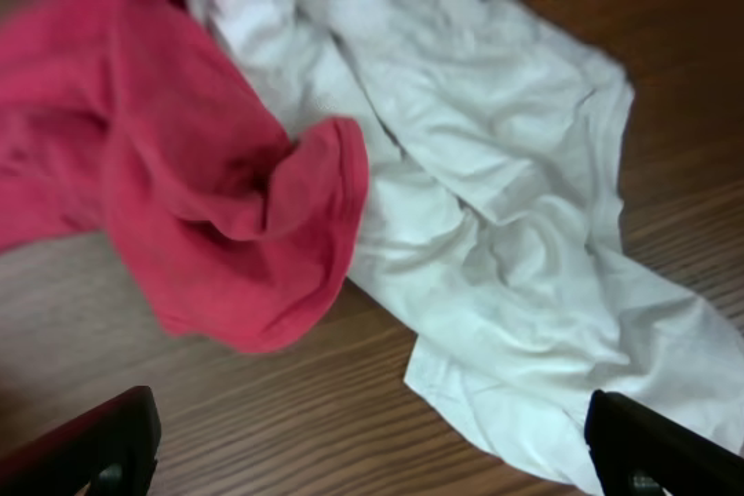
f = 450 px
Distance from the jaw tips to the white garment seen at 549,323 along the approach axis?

Looks like 15.4 centimeters.

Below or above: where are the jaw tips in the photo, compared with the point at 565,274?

In the photo, the jaw tips are below the point at 565,274.

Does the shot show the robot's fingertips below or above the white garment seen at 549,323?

In the shot, the robot's fingertips are below the white garment seen at 549,323.

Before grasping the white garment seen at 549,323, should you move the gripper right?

Yes.

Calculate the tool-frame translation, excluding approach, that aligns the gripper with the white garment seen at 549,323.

Move the gripper 10.0 centimeters to the right and 8.2 centimeters down.

